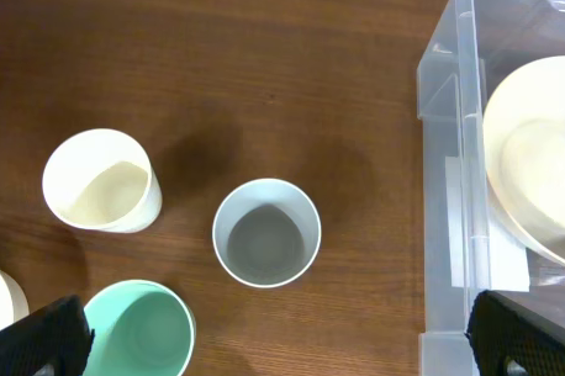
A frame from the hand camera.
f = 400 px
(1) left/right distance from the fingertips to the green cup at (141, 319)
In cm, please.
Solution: Lining my fingers up with the green cup at (141, 319) takes a sideways move of 12.0 cm left.
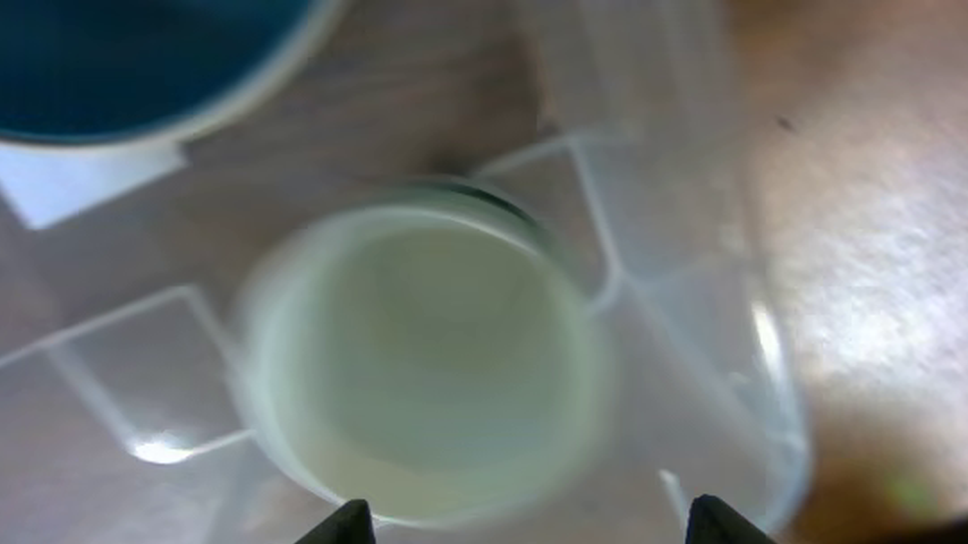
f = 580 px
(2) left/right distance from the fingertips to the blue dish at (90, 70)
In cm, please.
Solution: Lining my fingers up with the blue dish at (90, 70) takes a sideways move of 14.6 cm left.
